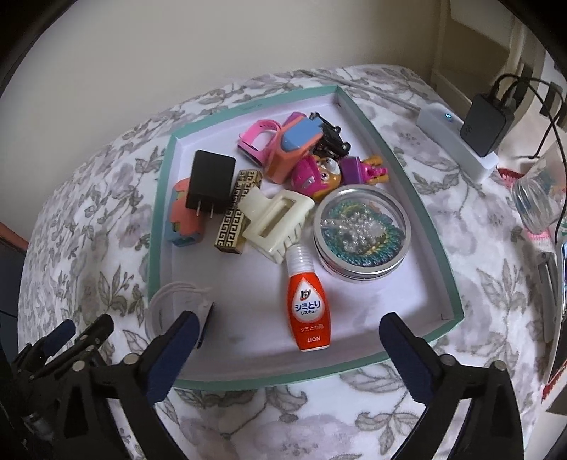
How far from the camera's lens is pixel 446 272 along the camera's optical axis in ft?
0.41

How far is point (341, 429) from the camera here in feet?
0.38

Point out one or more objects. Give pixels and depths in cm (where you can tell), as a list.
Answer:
- white coiled cable (177, 294)
- black charger (487, 124)
- orange LION bottle (309, 304): 13.6 cm
- clear jar (539, 198)
- pink watch (257, 142)
- gold patterned box (237, 212)

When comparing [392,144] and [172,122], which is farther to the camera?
[172,122]

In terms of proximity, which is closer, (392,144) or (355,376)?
(355,376)

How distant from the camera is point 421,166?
186mm

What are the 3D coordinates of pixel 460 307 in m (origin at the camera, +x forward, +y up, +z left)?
(0.109, -0.039, -0.116)

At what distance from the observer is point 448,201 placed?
0.548ft

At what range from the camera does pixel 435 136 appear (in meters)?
0.19

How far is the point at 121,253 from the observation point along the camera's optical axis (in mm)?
211

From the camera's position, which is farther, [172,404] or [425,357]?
[172,404]

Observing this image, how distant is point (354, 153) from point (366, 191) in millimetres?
79

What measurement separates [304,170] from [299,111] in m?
0.14

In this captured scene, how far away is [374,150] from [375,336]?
17.1 centimetres

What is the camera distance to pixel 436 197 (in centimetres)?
17.1

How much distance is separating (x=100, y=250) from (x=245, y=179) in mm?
236

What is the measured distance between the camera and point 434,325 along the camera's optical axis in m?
0.13

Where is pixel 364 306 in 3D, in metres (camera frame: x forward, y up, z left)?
(0.148, -0.042, -0.056)
